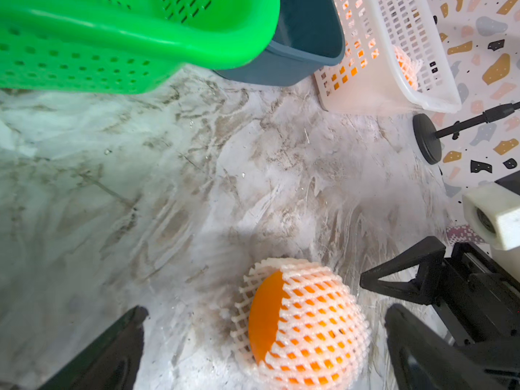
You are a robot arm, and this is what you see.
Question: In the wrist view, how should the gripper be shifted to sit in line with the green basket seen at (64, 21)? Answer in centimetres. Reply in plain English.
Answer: The alignment correction needed for the green basket seen at (64, 21) in the end effector's frame is 6 centimetres left and 9 centimetres up.

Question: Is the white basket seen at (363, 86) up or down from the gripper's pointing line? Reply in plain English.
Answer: In the end effector's frame, pointing straight at the white basket seen at (363, 86) requires the gripper to move up.

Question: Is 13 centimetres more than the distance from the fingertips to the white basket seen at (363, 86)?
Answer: No

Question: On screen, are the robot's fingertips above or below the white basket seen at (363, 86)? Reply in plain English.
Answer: In the shot, the robot's fingertips are below the white basket seen at (363, 86).

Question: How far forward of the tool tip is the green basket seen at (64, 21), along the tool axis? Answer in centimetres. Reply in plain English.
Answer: In the pointing direction, the distance still to close between the jaws and the green basket seen at (64, 21) is 2 centimetres.

